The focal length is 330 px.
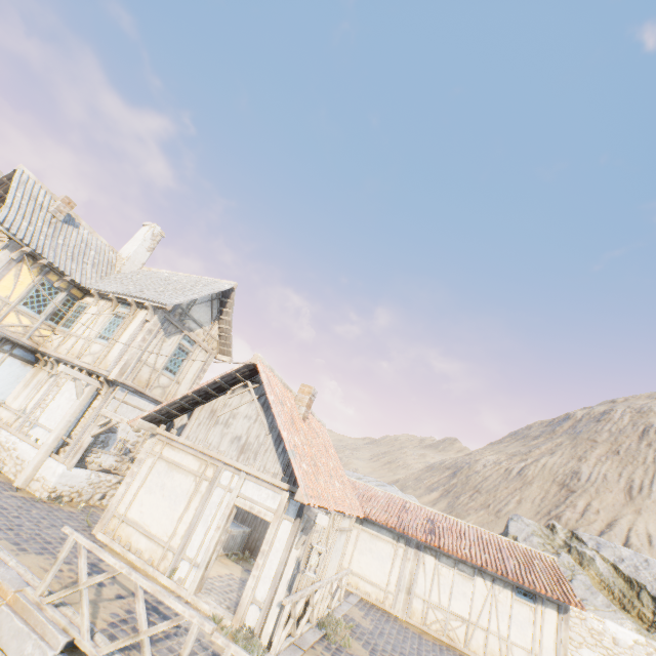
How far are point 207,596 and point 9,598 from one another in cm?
448

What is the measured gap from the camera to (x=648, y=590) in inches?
674

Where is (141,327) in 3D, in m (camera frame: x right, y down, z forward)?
(-7.12, -0.02, 12.55)

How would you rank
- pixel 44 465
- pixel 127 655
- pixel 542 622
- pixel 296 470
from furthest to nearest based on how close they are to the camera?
1. pixel 542 622
2. pixel 44 465
3. pixel 296 470
4. pixel 127 655

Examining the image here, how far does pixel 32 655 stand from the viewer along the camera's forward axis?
475 cm

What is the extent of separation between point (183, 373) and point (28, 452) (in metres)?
5.58

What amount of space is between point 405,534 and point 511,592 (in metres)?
4.43

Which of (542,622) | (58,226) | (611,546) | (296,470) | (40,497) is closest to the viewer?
(296,470)

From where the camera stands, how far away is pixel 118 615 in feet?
20.2

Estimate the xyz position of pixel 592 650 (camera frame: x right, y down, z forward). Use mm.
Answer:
(11259, 13698, 13938)

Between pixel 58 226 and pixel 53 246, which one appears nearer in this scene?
pixel 53 246

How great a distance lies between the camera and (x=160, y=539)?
8.70 meters

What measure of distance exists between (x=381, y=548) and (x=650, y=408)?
7504cm

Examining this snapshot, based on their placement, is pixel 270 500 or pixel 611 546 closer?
pixel 270 500

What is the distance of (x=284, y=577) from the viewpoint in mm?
7445

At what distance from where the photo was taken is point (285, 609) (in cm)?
694

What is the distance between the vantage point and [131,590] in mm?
7191

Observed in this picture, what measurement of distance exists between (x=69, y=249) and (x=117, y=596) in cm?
1339

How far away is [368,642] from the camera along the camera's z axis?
983cm

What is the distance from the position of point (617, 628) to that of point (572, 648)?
211 cm

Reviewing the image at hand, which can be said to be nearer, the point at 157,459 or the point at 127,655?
the point at 127,655

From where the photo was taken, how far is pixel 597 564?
1952cm

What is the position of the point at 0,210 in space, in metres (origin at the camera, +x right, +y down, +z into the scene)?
(-13.64, -4.89, 13.66)
